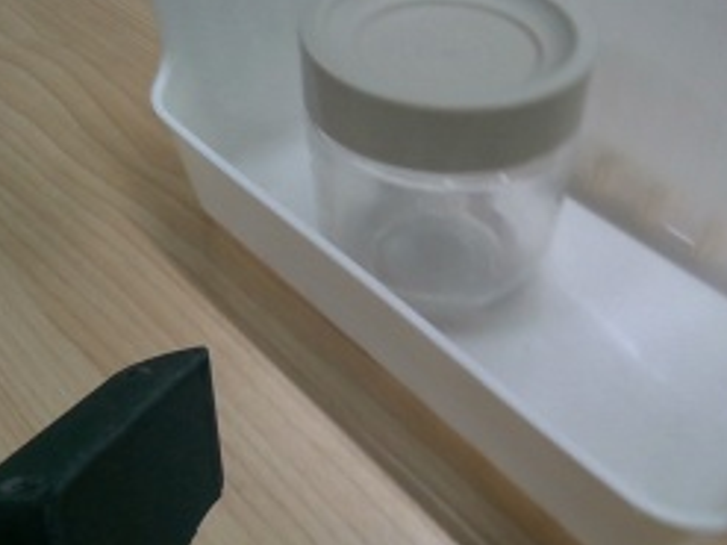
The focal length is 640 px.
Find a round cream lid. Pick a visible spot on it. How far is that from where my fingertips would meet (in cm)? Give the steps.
Where the fingertips would meet: at (496, 375), depth ≈ 11.2 cm
Round cream lid: at (445, 66), depth ≈ 16.4 cm
Ahead = object depth − fingertip depth = 16.4 − 11.2 = 5.2 cm
Right of the fingertips ≈ -0.9 cm
Down from the fingertips ≈ -7.6 cm
Straight-line distance = √(ahead² + right² + down²) = √(5.2² + (-0.9)² + (-7.6)²) = 9.3 cm
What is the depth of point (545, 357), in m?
0.215
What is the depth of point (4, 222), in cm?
24.2
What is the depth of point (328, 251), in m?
0.171
